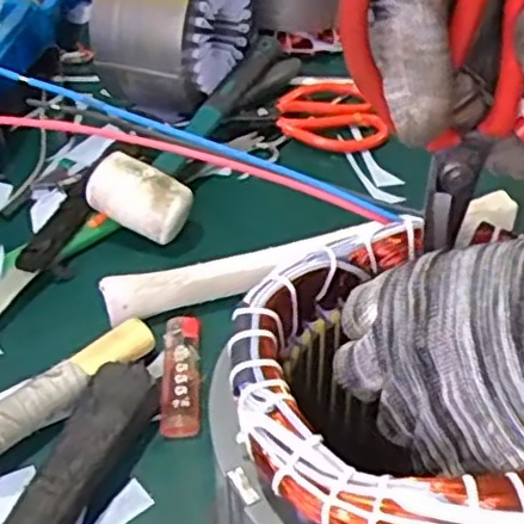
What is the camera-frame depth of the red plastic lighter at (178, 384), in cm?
48.4
